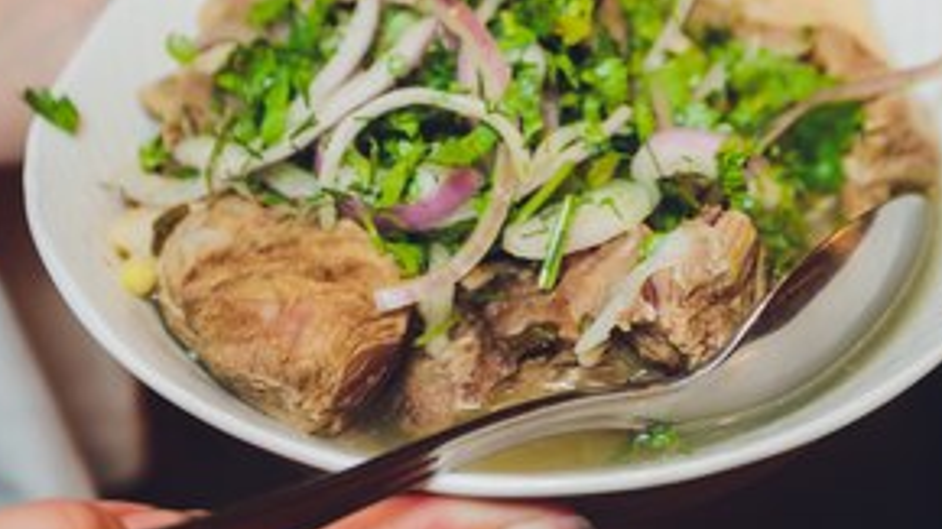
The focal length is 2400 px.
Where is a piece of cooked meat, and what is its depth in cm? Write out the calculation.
Position in the image: (280, 309)
Opposite edges: (173, 228), (381, 384)
Apparent size = √((381 - 173)² + (384 - 228)²) = 260 px
Physical size ≈ 5.1 cm
Depth = focal length × physical size / apparent size = 2400 × 5.1 / 260 = 47.1 cm
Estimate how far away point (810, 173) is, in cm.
52.2
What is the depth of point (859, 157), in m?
0.517
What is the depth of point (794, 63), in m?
0.525
